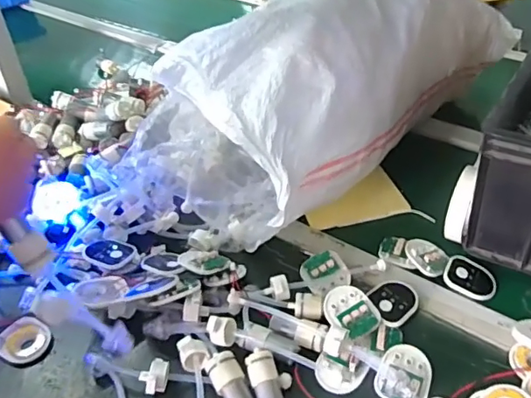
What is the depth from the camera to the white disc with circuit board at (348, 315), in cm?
55.4
